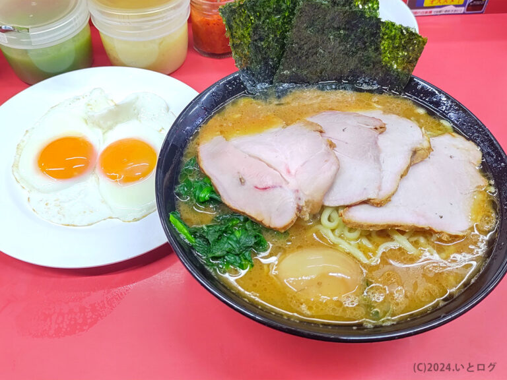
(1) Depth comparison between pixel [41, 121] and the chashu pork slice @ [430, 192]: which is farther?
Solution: Pixel [41, 121]
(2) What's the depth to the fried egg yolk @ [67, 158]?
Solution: Around 434 millimetres
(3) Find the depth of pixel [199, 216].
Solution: Around 348 millimetres
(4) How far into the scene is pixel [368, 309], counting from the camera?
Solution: Around 320 millimetres
